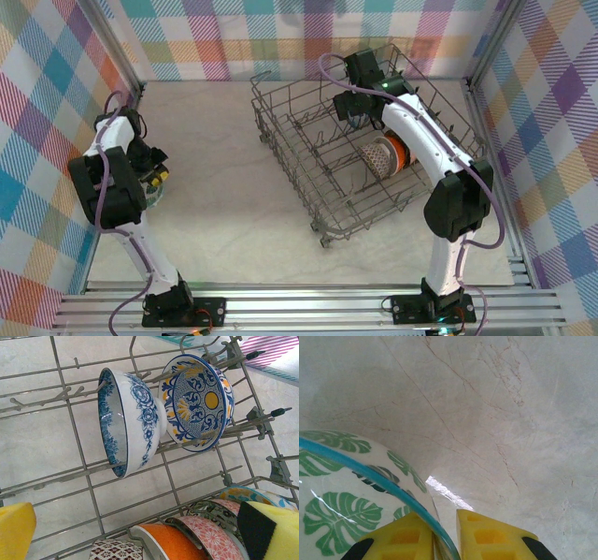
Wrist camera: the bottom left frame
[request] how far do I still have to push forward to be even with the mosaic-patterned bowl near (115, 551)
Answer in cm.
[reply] 5.3 cm or so.
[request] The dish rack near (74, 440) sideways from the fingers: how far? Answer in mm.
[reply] Estimate: 91 mm left.
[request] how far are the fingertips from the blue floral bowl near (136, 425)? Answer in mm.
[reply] About 89 mm straight-line.
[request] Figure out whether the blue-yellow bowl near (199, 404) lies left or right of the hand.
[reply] Right, no doubt.
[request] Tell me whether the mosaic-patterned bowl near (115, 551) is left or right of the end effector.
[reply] My answer: left.
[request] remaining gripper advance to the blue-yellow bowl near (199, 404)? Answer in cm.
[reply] Still 21.6 cm.
